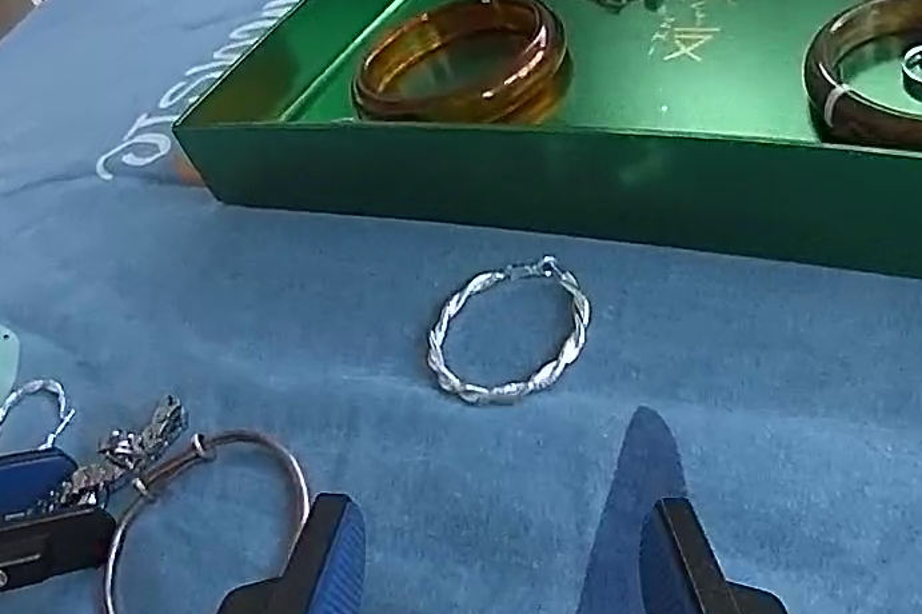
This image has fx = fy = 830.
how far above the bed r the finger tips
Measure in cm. The tips are 2.8 cm up.
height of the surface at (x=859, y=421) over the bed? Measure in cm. Its height is 0.0 cm.
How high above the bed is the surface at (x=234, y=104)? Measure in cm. Its height is 2.6 cm.
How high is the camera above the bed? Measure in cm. The camera is at 14.1 cm.
